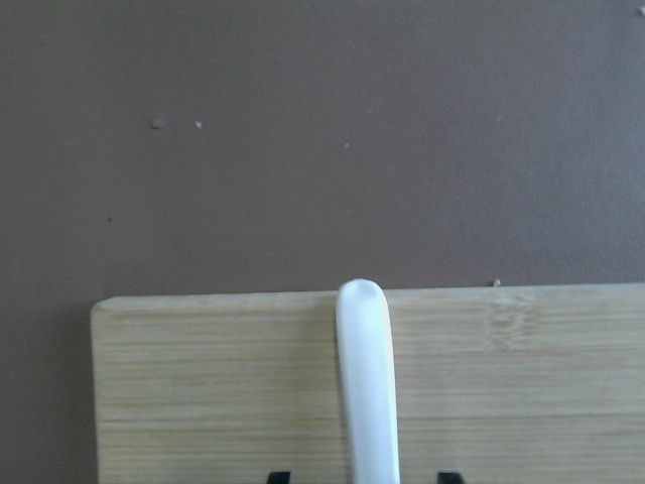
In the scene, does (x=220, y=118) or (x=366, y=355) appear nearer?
(x=366, y=355)

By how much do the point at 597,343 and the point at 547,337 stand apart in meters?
0.017

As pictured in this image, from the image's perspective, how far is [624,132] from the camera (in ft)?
0.559

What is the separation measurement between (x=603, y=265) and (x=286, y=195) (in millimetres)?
120

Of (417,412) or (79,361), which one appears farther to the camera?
(79,361)

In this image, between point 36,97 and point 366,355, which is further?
point 36,97

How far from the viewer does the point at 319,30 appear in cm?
17.3

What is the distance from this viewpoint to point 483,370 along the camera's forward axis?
0.157 metres

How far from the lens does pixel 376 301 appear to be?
0.501 feet

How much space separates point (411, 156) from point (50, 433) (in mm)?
175

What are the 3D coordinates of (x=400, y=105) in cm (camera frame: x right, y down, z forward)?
(2.8, -5.0, 17.3)

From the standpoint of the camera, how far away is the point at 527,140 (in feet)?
0.563

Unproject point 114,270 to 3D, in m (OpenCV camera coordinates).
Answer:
(-0.080, 0.012, 0.178)

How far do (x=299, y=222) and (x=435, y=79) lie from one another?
0.239ft

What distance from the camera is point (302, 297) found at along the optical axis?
0.161 metres

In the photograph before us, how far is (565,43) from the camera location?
170mm

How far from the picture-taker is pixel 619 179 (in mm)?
171

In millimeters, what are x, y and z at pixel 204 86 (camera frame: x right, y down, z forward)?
(-45, -58, 175)

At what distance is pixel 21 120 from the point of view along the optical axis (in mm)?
177

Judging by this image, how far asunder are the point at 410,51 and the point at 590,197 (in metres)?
0.085

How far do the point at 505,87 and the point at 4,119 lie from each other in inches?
7.45
